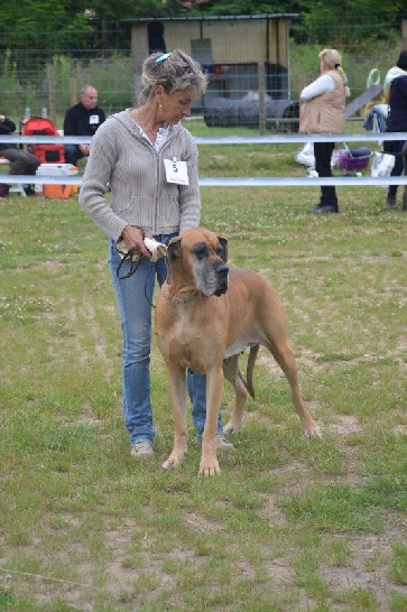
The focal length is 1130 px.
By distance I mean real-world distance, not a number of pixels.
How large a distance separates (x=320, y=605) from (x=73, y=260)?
8084 mm

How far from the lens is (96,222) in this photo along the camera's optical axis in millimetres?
5565

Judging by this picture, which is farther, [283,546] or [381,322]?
[381,322]

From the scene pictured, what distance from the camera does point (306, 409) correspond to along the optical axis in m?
6.02

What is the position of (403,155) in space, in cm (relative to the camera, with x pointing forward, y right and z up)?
(1509, 266, 201)

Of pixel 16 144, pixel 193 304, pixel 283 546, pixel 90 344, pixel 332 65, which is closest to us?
pixel 283 546

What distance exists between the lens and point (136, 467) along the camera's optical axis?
5.54 meters

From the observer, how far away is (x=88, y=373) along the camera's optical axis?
24.2 ft

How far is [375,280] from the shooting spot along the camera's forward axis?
10.3 meters

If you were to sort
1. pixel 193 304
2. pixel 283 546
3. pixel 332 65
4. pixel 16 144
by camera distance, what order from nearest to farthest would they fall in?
pixel 283 546, pixel 193 304, pixel 332 65, pixel 16 144

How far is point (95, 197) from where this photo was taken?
5537mm

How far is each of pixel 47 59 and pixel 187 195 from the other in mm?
18910

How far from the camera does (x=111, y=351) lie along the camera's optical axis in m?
8.07

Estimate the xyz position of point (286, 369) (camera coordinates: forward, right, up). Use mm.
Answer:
(5908, 432, -330)

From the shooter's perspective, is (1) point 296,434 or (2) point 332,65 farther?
(2) point 332,65

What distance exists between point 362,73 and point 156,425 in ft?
62.3

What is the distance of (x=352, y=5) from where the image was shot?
3805 centimetres

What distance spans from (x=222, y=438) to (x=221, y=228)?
25.1 ft

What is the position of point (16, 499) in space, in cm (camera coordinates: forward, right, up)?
(508, -84, -86)

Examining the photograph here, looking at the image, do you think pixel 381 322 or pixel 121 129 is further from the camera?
pixel 381 322

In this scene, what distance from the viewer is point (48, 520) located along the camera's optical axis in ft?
15.9

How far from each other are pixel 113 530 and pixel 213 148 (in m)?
18.3

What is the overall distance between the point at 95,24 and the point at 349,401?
36456 mm
